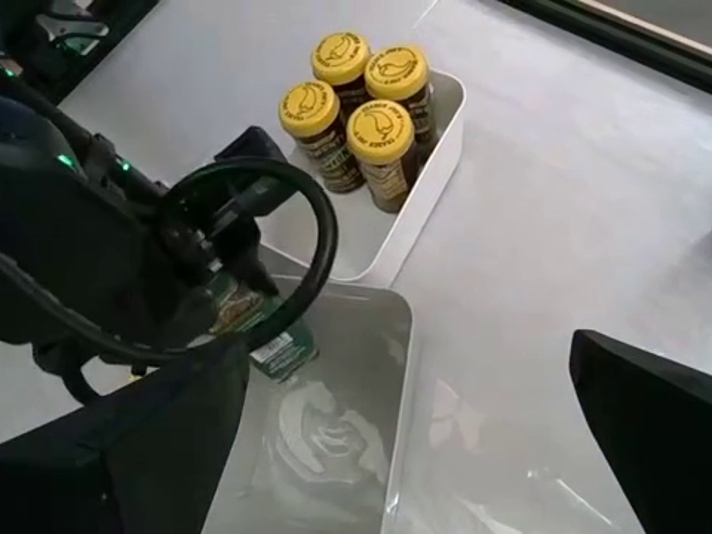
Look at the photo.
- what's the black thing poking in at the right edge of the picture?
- probably one of the gripper's fingers
- Which one is farther, camera-wise: the point at 270,193 or the point at 309,436?
- The point at 309,436.
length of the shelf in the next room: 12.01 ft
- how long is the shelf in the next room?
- 12.01 ft
- How far does the point at 373,85 lie from the point of view of this shot in cm? No need to be exact.
- 37 centimeters.
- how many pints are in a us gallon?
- there are 8 pints in a us gallon.
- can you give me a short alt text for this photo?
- a robot arm reaches over a pale bin beside a white tray holding four yellow-lidded jars.
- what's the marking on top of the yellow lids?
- each one has a dark line drawing on it with lettering around the edge.
- Estimate how far from the lens the white tray at 405,230 is. Report lengths in cm. No need to be exact.
- 40 centimeters.
- Taking the point at 208,218 as the reference, how far behind it is the point at 422,408 in depth in cm? No need to be exact.
- 14 centimeters.
